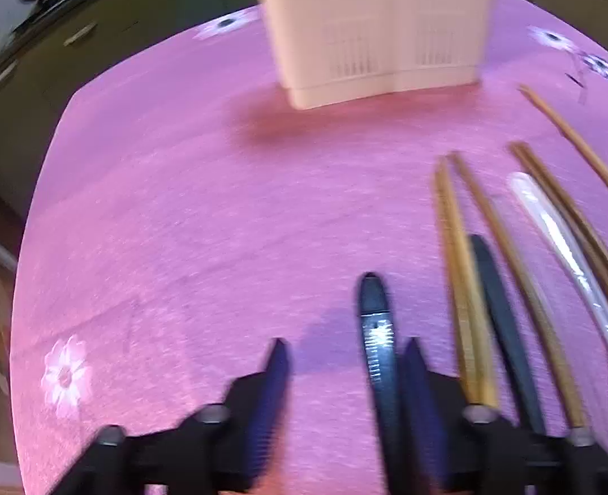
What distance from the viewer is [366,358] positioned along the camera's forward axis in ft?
0.399

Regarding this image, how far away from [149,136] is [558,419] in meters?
0.291

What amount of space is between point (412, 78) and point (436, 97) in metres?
0.020

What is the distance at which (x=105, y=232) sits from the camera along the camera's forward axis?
188mm

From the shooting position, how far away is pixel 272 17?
15.5 centimetres

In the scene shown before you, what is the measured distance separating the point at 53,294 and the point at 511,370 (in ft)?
0.797

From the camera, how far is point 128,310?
156 mm

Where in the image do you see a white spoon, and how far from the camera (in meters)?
(602,316), 0.109 meters

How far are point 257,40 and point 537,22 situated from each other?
0.303m

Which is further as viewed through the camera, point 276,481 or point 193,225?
point 193,225

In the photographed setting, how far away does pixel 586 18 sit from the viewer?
436 millimetres

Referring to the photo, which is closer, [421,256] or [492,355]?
[492,355]

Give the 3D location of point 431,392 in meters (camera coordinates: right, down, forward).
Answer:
(0.035, 0.040, 0.086)

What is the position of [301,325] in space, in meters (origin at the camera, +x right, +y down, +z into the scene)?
(-0.001, 0.031, 0.138)

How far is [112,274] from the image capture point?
0.170m

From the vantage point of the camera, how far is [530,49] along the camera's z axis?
0.226m

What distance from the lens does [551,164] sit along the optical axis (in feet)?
0.517

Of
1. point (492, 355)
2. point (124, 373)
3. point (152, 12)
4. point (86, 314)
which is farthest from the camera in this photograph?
point (152, 12)
